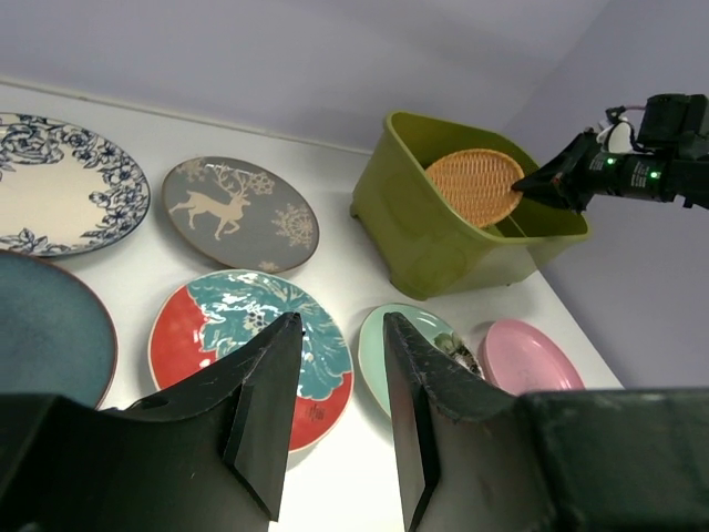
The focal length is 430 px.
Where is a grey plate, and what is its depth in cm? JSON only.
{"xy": [229, 207], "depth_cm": 58.3}
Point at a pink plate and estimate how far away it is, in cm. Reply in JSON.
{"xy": [521, 360], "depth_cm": 67.7}
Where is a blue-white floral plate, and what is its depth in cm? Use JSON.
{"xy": [74, 193], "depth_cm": 47.9}
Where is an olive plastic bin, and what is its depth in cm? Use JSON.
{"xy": [437, 255], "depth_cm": 58.2}
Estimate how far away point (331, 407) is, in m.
0.45
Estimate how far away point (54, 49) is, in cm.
55.8
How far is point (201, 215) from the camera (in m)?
0.55
